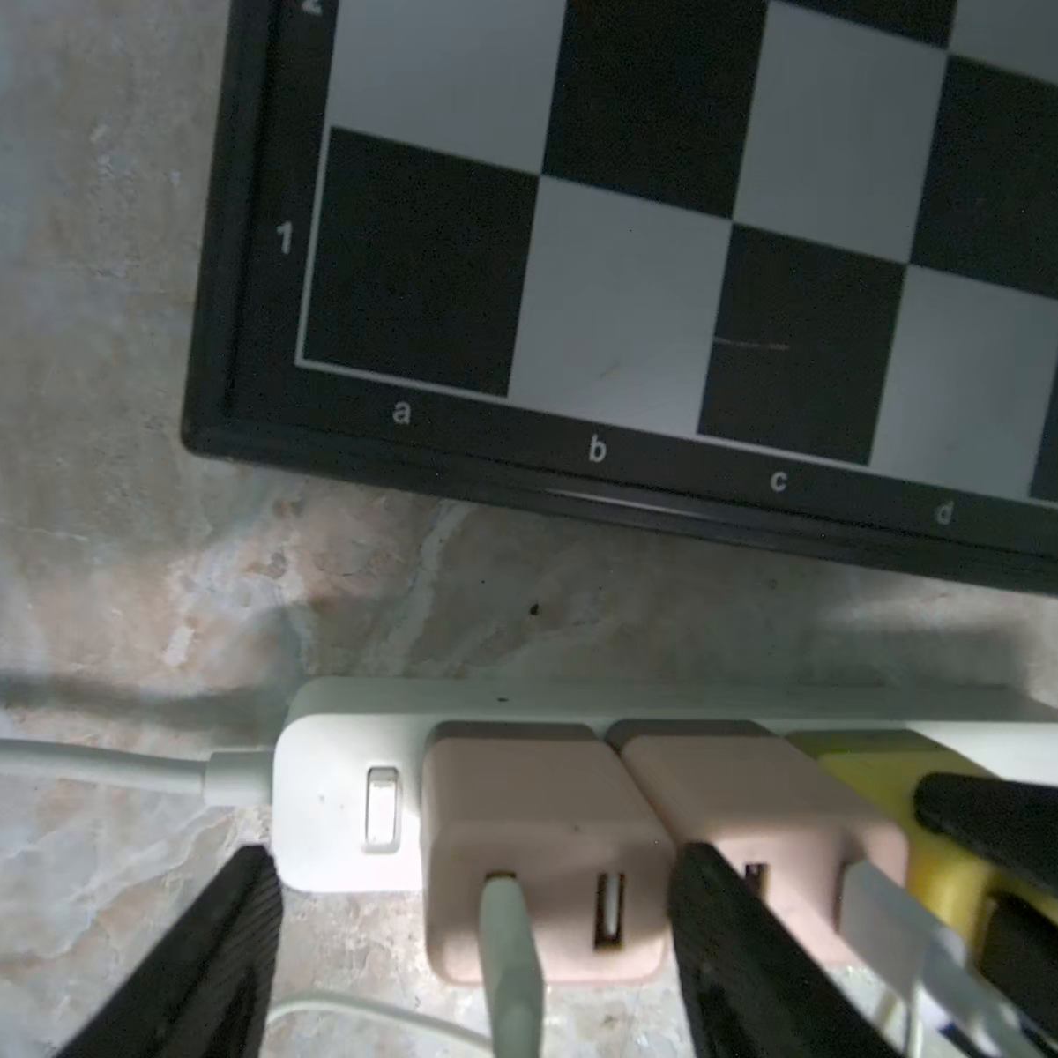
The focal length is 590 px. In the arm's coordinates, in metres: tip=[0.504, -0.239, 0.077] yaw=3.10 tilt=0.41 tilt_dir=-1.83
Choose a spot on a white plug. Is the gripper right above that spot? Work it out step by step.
White plug: at (507, 943)
Spot straight below the gripper: (468, 874)
Offset right in the picture ≈ 0.004 m
Offset up in the picture ≈ -0.002 m
Picture right, in the arm's axes = (cos(yaw), sin(yaw)) = (cos(3.10), sin(3.10)) = (-0.999, 0.042)
Picture up, in the arm's axes = (-sin(yaw), cos(yaw)) = (-0.042, -0.999)
Move = offset right * picture right + offset up * picture up = 0.004 * (-0.999, 0.042) + (-0.002) * (-0.042, -0.999) = (-0.004, 0.002) m
Goal = tip + move = (0.504, -0.239) + (-0.004, 0.002) = (0.500, -0.237) m
Distance to move = sqrt((-0.004)^2 + 0.002^2) = 0.004 m
Lined up (within 0.02 m)? 0.004 < 0.02, so yes
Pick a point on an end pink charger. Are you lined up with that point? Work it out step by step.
End pink charger: at (540, 824)
Spot straight below the gripper: (468, 874)
Offset right in the picture ≈ 0.011 m
Offset up in the picture ≈ 0.007 m
Picture right, in the arm's axes = (cos(yaw), sin(yaw)) = (cos(3.10), sin(3.10)) = (-0.999, 0.042)
Picture up, in the arm's axes = (-sin(yaw), cos(yaw)) = (-0.042, -0.999)
Move = offset right * picture right + offset up * picture up = 0.011 * (-0.999, 0.042) + 0.007 * (-0.042, -0.999) = (-0.011, -0.007) m
Goal = tip + move = (0.504, -0.239) + (-0.011, -0.007) = (0.493, -0.246) m
Distance to move = sqrt((-0.011)^2 + (-0.007)^2) = 0.013 m
Lined up (within 0.02 m)? 0.013 < 0.02, so yes
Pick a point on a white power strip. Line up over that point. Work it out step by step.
White power strip: at (328, 807)
Spot straight below the gripper: (468, 874)
Offset right in the picture ≈ -0.028 m
Offset up in the picture ≈ -0.006 m, ignoring height (the point only appears above the landing spot because of the viewpoint)
Picture right, in the arm's axes = (cos(yaw), sin(yaw)) = (cos(3.10), sin(3.10)) = (-0.999, 0.042)
Picture up, in the arm's axes = (-sin(yaw), cos(yaw)) = (-0.042, -0.999)
Move = offset right * picture right + offset up * picture up = -0.028 * (-0.999, 0.042) + (-0.006) * (-0.042, -0.999) = (0.028, 0.005) m
Goal = tip + move = (0.504, -0.239) + (0.028, 0.005) = (0.532, -0.234) m
Distance to move = sqrt(0.028^2 + 0.005^2) = 0.028 m
Lined up to begin with (within 0.02 m)? 0.028 >= 0.02, so no
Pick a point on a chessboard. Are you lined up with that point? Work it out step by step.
Chessboard: at (823, 228)
Spot straight below the gripper: (468, 874)
Offset right in the picture ≈ 0.076 m
Offset up in the picture ≈ 0.107 m
Picture right, in the arm's axes = (cos(yaw), sin(yaw)) = (cos(3.10), sin(3.10)) = (-0.999, 0.042)
Picture up, in the arm's axes = (-sin(yaw), cos(yaw)) = (-0.042, -0.999)
Move = offset right * picture right + offset up * picture up = 0.076 * (-0.999, 0.042) + 0.107 * (-0.042, -0.999) = (-0.080, -0.104) m
Goal = tip + move = (0.504, -0.239) + (-0.080, -0.104) = (0.424, -0.343) m
Distance to move = sqrt((-0.080)^2 + (-0.104)^2) = 0.131 m
Lined up (within 0.02 m)? 0.131 >= 0.02, so no
